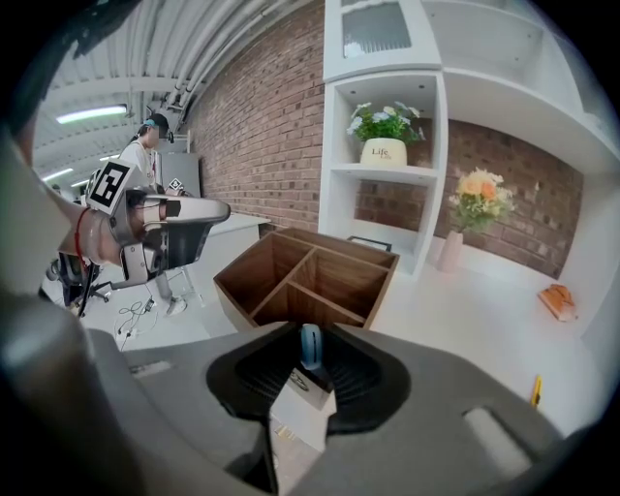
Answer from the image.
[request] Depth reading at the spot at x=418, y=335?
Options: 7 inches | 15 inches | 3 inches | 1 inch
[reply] 7 inches
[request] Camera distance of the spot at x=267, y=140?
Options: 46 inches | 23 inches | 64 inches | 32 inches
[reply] 32 inches
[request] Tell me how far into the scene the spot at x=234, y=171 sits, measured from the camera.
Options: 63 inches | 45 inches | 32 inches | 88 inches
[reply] 45 inches
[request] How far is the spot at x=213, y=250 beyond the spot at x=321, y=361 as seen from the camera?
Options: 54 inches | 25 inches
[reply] 25 inches
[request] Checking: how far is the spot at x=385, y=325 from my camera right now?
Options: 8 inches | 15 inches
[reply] 8 inches
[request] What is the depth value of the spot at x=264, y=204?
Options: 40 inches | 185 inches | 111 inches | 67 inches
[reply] 40 inches
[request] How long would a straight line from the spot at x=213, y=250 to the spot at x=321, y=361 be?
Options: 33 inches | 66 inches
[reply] 33 inches
